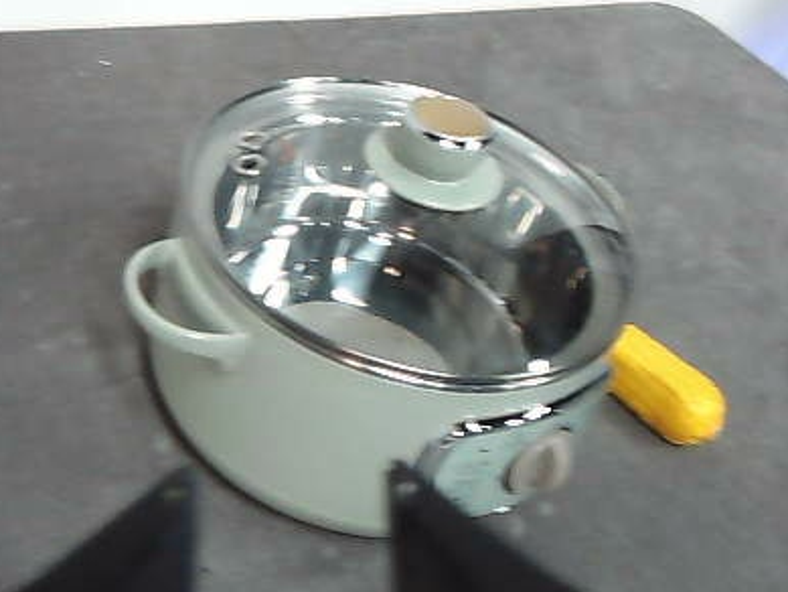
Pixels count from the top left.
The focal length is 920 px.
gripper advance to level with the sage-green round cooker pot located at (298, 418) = 10.0 in
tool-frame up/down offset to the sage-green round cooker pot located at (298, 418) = Down by 4.7 in
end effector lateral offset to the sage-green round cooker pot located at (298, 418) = Right by 0.1 in
